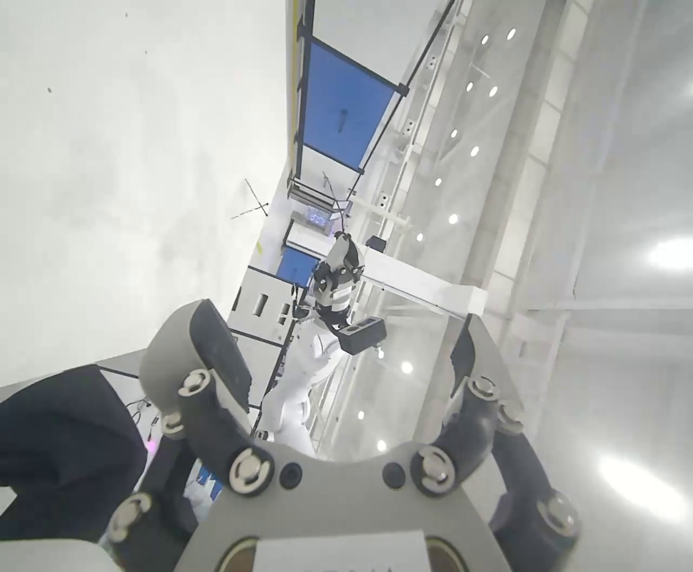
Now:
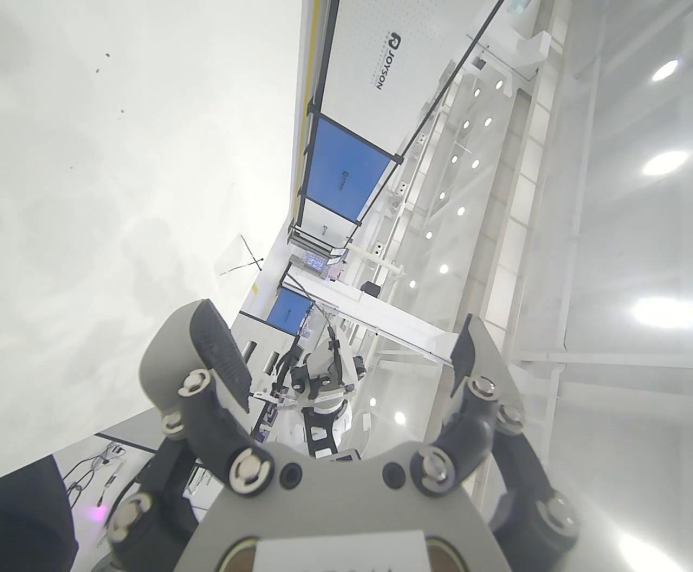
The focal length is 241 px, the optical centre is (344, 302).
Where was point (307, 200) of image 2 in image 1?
[305, 148]
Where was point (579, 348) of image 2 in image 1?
[587, 294]
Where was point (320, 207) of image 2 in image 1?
[319, 154]
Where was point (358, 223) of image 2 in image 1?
[361, 171]
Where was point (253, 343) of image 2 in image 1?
[265, 296]
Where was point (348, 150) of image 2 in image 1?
[348, 84]
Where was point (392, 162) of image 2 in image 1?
[396, 95]
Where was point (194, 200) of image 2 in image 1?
[199, 140]
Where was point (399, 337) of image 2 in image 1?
[406, 291]
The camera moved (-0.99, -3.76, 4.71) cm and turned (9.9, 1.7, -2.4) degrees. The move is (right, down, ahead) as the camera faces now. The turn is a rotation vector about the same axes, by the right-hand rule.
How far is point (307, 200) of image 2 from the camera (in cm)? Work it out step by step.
Match in image 1: (305, 148)
Lens distortion: small
With the camera's turn undone = (305, 148) rotated by (-9.9, -1.7, 2.4) degrees = (306, 199)
Parallax in x = 306 - 307 = -1 px, too small to triangulate
Estimated depth ≈ 326.7 cm
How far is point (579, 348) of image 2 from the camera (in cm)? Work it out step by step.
Match in image 1: (587, 294)
Lens distortion: small
With the camera's turn undone = (587, 294) rotated by (-9.9, -1.7, 2.4) degrees = (575, 345)
Parallax in x = 575 - 579 = -4 px, too small to triangulate
Estimated depth ≈ 339.3 cm
